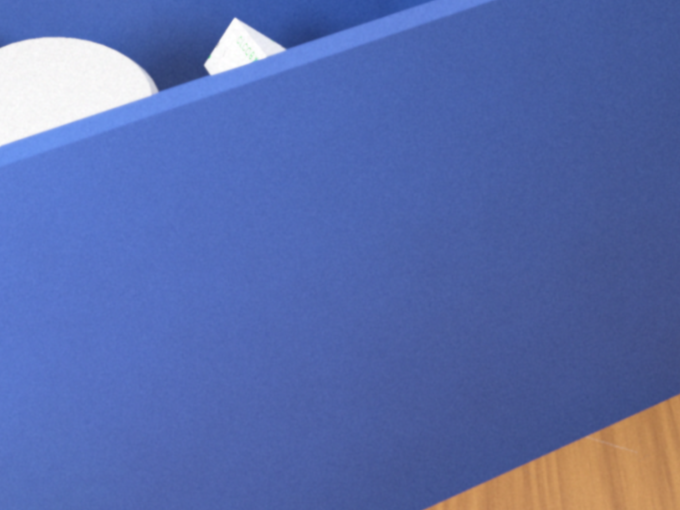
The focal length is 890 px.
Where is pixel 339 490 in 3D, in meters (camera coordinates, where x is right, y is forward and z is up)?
(0.000, 0.362, -0.096)

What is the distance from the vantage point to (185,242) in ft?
0.889

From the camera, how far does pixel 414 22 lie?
0.263 meters

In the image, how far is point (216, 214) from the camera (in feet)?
0.885

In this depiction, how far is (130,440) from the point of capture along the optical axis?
1.002 ft

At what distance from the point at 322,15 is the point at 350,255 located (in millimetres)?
305

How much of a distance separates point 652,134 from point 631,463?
153mm

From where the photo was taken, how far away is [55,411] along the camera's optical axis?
0.940 feet

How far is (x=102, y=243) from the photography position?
26.0cm

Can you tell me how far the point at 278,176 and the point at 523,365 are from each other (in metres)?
0.148

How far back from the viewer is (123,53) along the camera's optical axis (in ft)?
1.731

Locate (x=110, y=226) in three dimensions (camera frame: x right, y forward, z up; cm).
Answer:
(-6.7, 25.8, 0.8)

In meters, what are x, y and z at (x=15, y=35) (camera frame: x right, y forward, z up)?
(-0.182, 0.499, 0.123)

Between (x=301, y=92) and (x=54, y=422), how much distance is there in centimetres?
13.4

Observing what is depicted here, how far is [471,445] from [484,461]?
15 millimetres

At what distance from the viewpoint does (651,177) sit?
33.2 centimetres

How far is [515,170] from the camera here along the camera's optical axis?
1.002ft
